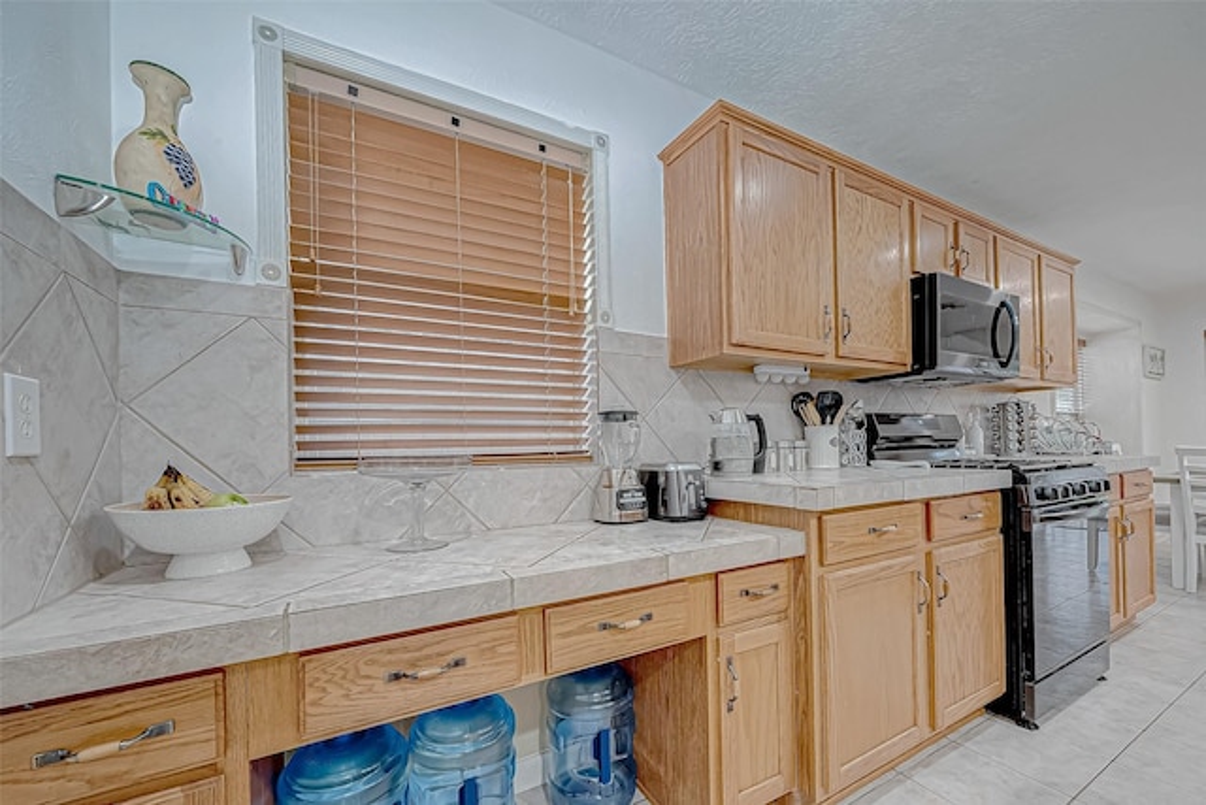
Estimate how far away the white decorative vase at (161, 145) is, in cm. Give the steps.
Edge pixels: (157, 64), (157, 201)
Actual span ~ 30.5 cm
Span in pixels = 201 - 64 = 137 px
Focal length ~ 510 px
Distance from the camera = focal length * actual span / span in pixels = 510 * 30.5 / 137 = 113.5 cm
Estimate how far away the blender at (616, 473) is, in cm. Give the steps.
Edge pixels: (620, 410), (620, 524)
Actual span ~ 37.0 cm
Span in pixels = 524 - 410 = 114 px
Distance from the camera = focal length * actual span / span in pixels = 510 * 37.0 / 114 = 165.5 cm
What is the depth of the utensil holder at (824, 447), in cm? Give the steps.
Edge pixels: (822, 424), (822, 470)
Actual span ~ 19.4 cm
Span in pixels = 470 - 424 = 46 px
Distance from the camera = focal length * actual span / span in pixels = 510 * 19.4 / 46 = 215.1 cm
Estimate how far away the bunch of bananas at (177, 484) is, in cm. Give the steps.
Edge pixels: (144, 495), (213, 495)
Actual span ~ 14.0 cm
Span in pixels = 213 - 144 = 69 px
Distance from the camera = focal length * actual span / span in pixels = 510 * 14.0 / 69 = 103.5 cm
